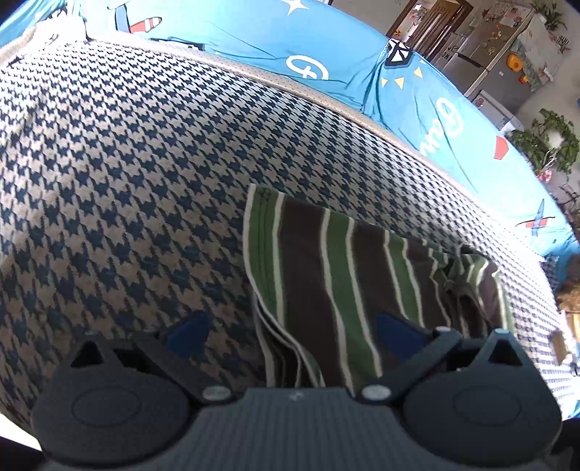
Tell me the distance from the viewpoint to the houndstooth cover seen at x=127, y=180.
Around 18.9cm.
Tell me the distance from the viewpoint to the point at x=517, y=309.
Around 37.3cm.
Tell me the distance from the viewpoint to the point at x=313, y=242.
Around 23.3cm.
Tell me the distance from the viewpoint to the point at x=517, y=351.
Around 6.0cm.
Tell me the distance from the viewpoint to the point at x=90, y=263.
Around 14.3cm.
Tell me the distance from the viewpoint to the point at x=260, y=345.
Around 16.7cm.
